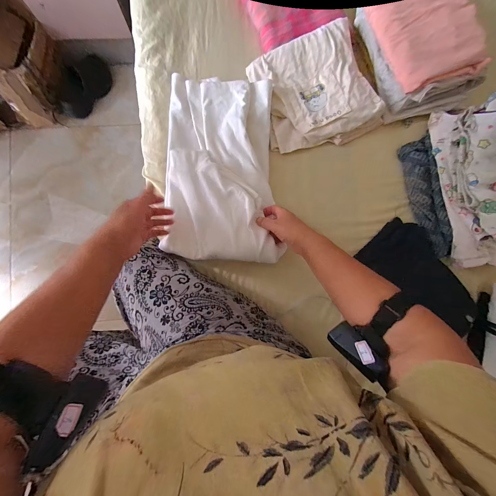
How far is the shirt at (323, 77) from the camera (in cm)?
53.6
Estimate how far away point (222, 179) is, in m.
0.462
